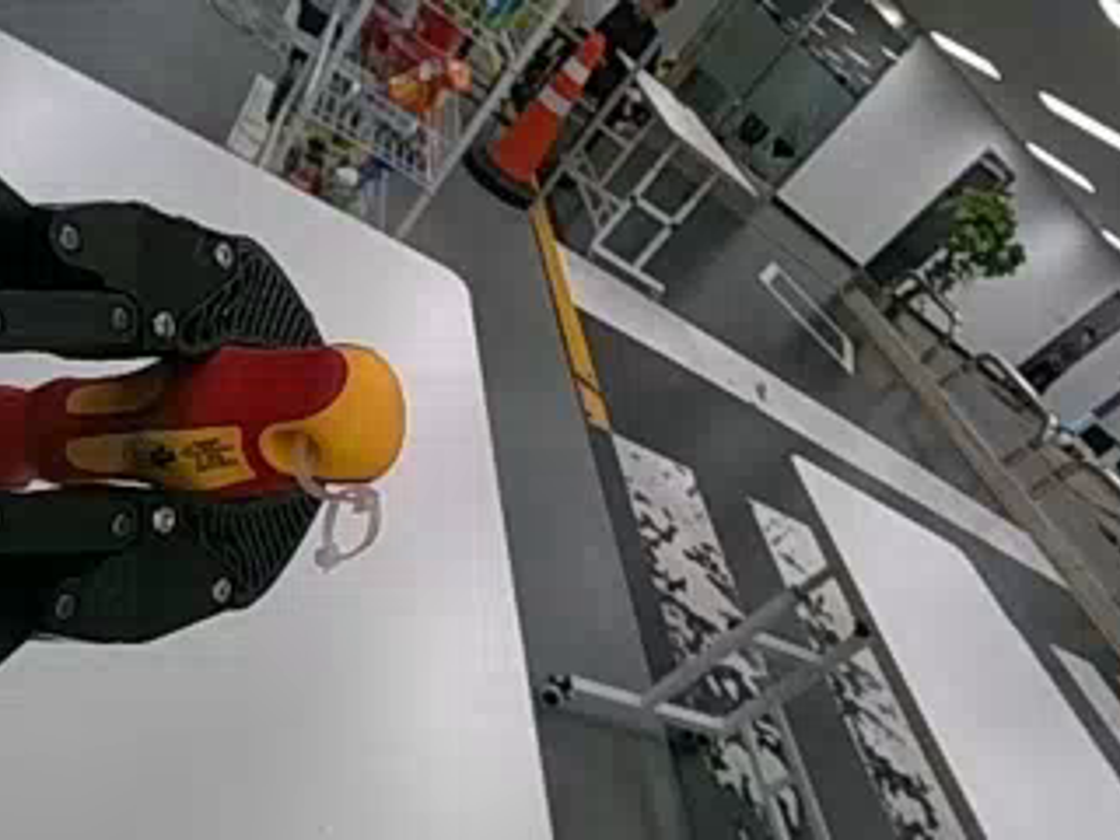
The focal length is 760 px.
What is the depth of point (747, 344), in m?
4.492
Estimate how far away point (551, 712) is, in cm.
161.4
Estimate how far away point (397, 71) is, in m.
1.572
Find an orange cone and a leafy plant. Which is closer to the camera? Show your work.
Orange cone: at (502, 166), depth ≈ 346.7 cm
Leafy plant: at (981, 253), depth ≈ 691.9 cm
Comparison: 346.7 < 691.9
Closer to the camera: orange cone
